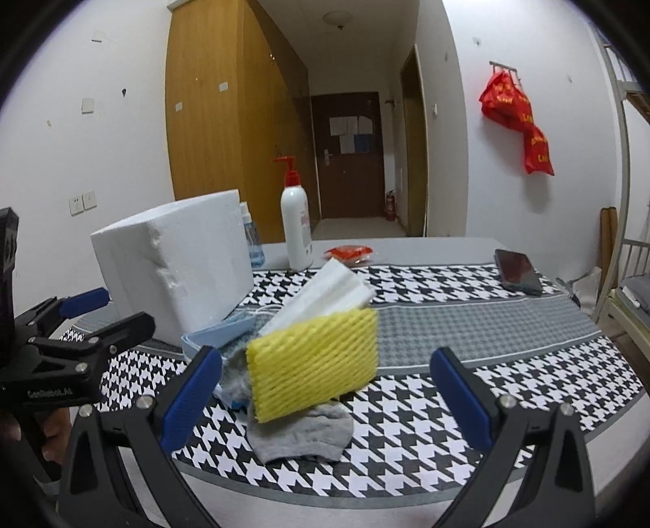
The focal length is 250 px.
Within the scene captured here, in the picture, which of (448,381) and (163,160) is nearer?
(448,381)

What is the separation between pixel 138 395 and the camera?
0.618 ft

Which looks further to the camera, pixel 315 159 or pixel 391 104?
pixel 315 159

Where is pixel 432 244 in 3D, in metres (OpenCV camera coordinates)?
(0.231, -0.068, 0.502)

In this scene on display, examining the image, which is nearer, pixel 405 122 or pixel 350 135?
pixel 405 122

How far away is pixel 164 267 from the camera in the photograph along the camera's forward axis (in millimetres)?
215

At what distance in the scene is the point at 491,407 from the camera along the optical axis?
60 mm

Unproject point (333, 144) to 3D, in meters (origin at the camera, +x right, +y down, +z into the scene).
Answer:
(0.121, -2.006, 3.427)

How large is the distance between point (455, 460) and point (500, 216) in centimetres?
144.4

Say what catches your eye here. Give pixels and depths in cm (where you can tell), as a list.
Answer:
- dark phone [518,270]: 33.7 cm
- grey sock [308,434]: 15.2 cm
- yellow foam net sleeve [312,366]
- blue bottle [252,239]

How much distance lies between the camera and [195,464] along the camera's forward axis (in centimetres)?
13.2

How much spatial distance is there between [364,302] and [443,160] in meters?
1.66

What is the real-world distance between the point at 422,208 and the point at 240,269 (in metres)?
2.67

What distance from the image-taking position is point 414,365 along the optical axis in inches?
8.62

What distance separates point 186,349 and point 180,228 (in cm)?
12.6

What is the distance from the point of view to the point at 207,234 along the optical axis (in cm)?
27.5

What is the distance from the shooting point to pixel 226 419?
177mm

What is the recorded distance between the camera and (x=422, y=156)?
2354 mm
